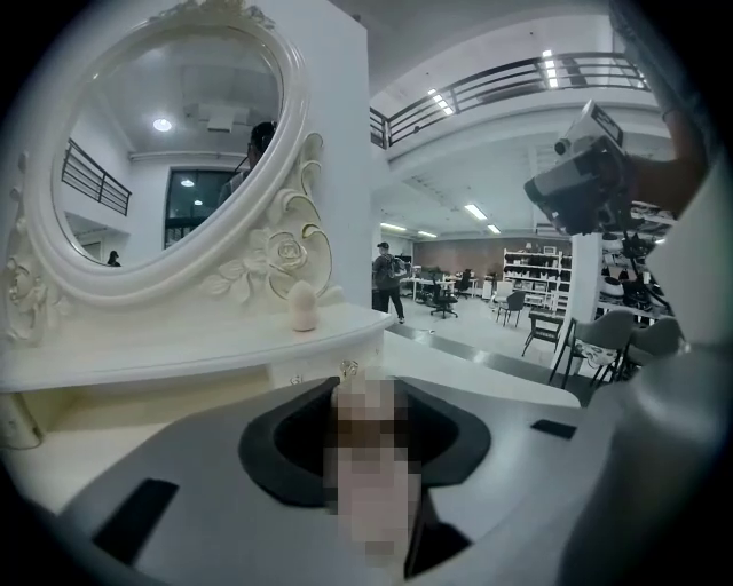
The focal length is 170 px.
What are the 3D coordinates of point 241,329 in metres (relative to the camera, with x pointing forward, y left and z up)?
(0.194, 0.159, -0.047)

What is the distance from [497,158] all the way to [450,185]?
125.8cm

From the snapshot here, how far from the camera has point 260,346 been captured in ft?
0.501

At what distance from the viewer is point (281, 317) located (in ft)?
0.794

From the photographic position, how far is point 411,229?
446.6 centimetres

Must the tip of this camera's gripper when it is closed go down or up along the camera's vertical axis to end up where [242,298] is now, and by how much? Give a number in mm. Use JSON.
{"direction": "up", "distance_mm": 46}

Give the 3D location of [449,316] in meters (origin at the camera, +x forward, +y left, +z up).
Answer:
(3.850, -2.036, -0.565)

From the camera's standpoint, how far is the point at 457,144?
1.577 m

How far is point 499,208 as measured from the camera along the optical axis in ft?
10.602

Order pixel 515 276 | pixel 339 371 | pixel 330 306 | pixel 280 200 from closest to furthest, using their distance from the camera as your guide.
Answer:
pixel 339 371 < pixel 280 200 < pixel 330 306 < pixel 515 276

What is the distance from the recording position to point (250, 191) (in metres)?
0.200

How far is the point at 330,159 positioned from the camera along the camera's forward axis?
0.314 metres

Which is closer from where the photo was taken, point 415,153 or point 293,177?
point 293,177

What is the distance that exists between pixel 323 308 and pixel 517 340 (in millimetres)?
3487

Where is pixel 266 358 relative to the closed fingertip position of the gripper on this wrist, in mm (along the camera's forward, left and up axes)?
(32, 98, -8)

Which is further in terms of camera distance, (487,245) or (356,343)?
(487,245)

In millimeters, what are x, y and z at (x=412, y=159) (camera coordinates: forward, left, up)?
(2091, -708, 1932)

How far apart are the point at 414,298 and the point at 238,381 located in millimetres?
5429

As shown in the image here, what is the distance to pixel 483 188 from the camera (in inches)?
102.86

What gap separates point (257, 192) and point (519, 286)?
6.121 m

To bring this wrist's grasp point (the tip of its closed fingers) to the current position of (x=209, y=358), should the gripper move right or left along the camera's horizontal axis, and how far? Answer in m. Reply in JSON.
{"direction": "left", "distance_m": 0.149}

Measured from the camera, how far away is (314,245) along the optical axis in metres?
0.288

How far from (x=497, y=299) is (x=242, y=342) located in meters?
5.180

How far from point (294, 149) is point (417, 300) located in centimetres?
529.3

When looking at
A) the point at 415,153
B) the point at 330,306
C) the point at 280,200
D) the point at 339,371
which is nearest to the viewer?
the point at 339,371

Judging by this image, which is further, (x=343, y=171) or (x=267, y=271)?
(x=343, y=171)

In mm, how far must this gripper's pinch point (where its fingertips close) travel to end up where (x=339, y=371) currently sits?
104
